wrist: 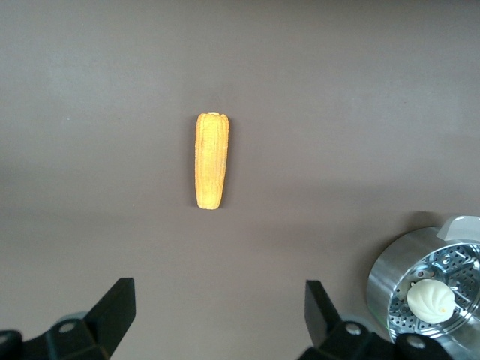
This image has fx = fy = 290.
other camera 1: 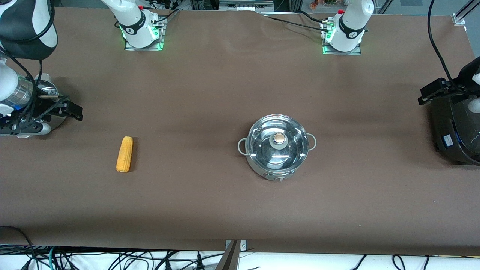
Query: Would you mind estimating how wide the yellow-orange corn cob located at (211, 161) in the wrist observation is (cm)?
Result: about 5.0cm
